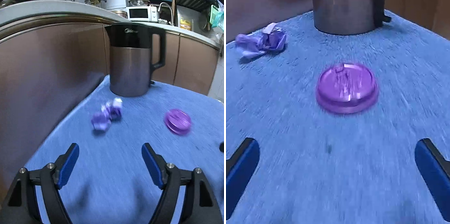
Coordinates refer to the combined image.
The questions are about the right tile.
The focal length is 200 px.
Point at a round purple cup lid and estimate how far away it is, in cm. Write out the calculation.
Pixel: (348, 87)
Endpoints: (316, 88), (378, 88)
Size in the image = 378 - 316 = 62 px
Actual size ≈ 7.5 cm
Depth = focal length × actual size / size in the image = 200 × 7.5 / 62 = 24.2 cm
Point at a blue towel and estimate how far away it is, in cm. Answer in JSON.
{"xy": [446, 84], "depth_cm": 25.1}
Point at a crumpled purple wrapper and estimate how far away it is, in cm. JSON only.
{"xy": [264, 41], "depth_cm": 33.4}
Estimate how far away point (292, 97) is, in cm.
26.0
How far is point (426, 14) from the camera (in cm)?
89.0
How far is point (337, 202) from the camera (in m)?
0.154
